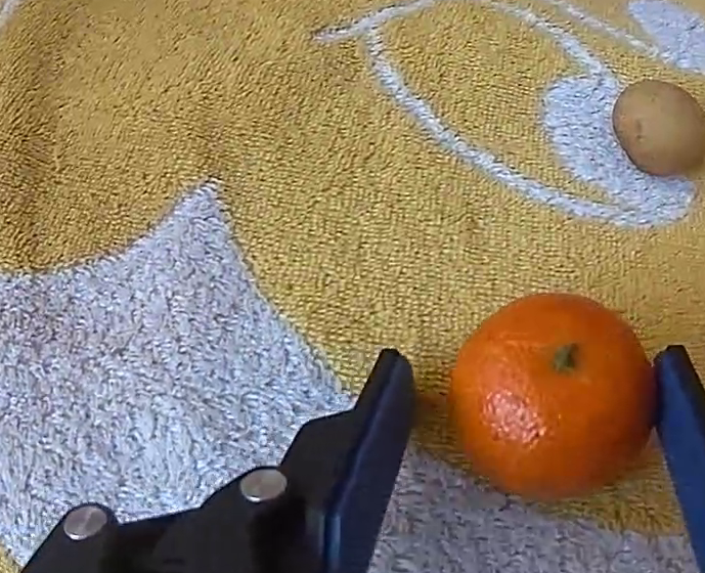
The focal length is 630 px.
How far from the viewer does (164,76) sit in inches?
6.94

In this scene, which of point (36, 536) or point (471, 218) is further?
point (471, 218)

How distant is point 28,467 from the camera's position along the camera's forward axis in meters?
0.12

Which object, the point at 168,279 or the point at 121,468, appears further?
the point at 168,279

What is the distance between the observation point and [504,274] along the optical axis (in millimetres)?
148

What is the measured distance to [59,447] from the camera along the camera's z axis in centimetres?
12.7

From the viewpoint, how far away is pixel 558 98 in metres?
0.17

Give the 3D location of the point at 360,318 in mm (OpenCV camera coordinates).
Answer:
(2, 7, 143)

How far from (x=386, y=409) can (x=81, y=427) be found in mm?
72

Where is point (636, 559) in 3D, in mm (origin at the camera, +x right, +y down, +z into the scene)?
(55, 59, 113)

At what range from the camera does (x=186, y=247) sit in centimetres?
15.2

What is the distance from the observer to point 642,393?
4.09 inches

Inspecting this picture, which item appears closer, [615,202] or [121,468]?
[121,468]

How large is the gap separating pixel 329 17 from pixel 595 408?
0.15 meters

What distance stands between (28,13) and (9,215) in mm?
82

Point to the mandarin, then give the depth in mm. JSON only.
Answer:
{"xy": [552, 395], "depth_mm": 102}

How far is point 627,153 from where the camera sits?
0.522ft

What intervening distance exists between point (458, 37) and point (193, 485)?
147mm
